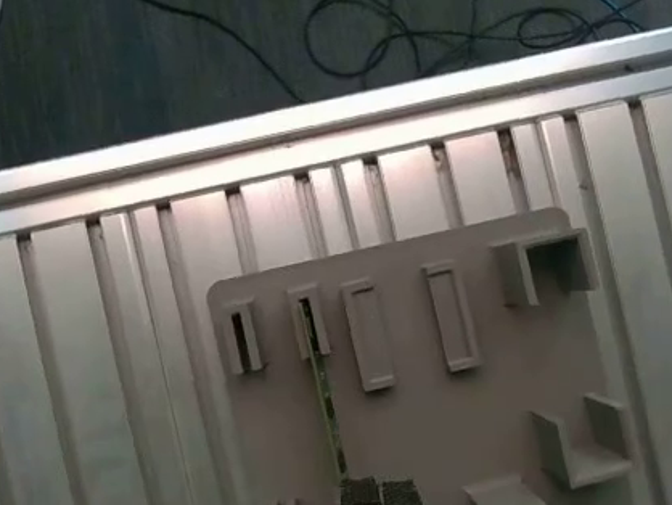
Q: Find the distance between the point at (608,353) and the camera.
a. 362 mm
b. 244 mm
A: a.
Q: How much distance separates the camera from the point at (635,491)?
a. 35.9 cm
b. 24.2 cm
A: a.
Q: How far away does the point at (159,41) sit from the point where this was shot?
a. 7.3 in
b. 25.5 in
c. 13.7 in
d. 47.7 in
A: d.
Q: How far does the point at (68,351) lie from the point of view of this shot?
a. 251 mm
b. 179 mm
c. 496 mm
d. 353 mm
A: d.
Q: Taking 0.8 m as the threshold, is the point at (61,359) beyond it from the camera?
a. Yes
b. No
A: b.
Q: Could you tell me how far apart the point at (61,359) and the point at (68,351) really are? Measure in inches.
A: 0.2 in
